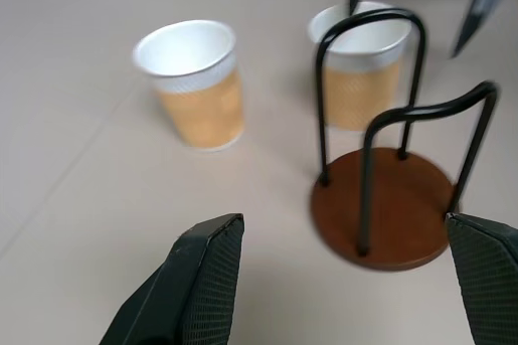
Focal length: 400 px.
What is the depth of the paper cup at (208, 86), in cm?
31.5
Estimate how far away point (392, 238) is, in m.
0.264
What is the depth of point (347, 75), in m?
0.291
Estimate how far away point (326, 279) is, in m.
0.260
